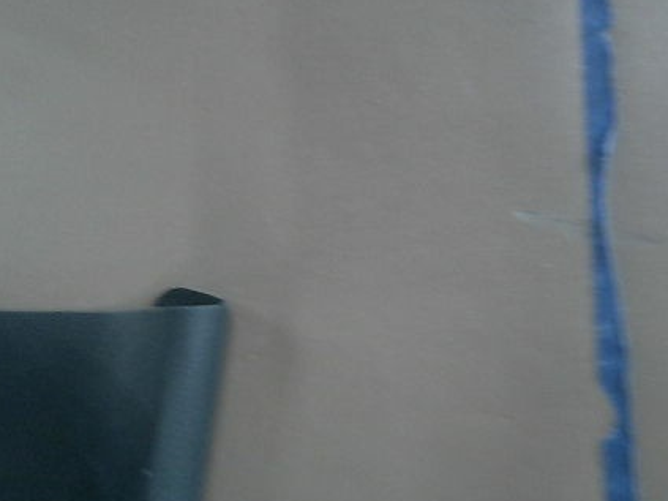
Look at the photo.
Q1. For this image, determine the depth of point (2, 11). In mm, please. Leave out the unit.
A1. 311

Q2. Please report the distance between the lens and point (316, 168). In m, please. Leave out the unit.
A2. 0.262

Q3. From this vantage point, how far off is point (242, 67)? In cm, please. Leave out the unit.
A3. 27.5

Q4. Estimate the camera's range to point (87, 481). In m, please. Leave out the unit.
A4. 0.266

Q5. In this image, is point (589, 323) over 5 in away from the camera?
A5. yes

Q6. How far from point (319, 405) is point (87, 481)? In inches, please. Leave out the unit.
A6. 3.4

